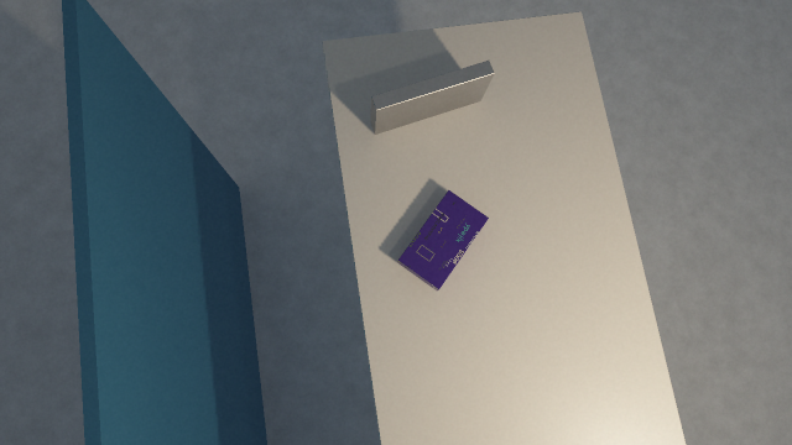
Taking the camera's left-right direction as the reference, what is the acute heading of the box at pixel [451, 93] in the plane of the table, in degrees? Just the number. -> 20
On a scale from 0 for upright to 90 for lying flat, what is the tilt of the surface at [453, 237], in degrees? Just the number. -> 90
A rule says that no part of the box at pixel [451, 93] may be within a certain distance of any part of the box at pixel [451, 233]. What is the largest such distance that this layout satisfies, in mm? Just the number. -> 148
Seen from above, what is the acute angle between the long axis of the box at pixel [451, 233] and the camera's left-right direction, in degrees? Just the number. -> 55
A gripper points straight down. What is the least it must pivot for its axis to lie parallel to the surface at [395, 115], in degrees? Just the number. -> 0
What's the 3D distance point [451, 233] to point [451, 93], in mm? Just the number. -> 242
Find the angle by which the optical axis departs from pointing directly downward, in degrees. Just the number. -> 12
